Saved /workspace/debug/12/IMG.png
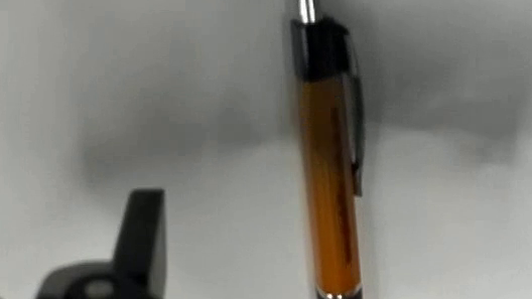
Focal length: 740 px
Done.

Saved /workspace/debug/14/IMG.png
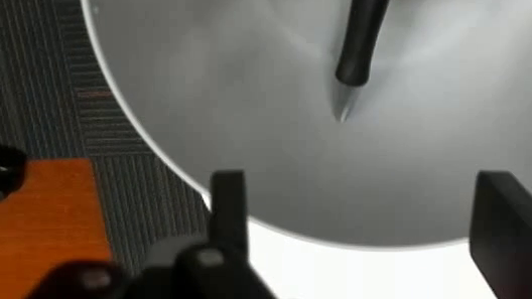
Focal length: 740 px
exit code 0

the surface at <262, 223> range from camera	231 mm
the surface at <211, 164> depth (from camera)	238 mm
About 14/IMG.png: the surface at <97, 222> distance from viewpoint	1210 mm
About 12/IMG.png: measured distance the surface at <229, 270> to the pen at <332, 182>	43 mm
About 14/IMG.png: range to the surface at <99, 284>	114 mm
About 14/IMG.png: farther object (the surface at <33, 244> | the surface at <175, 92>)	the surface at <33, 244>
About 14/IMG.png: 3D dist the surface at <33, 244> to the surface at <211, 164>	1085 mm
